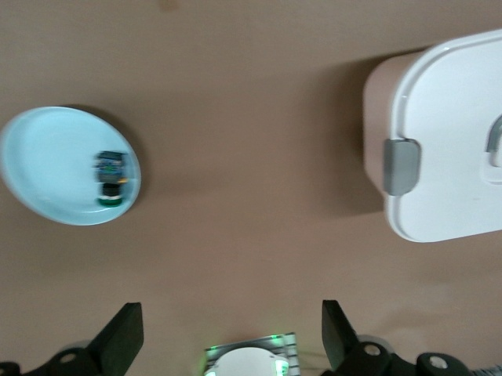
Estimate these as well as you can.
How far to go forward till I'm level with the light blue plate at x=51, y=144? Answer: Around 0.281 meters
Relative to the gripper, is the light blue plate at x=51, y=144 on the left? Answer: Yes
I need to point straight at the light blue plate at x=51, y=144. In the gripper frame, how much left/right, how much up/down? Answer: Left 0.282 meters and up 0.106 meters
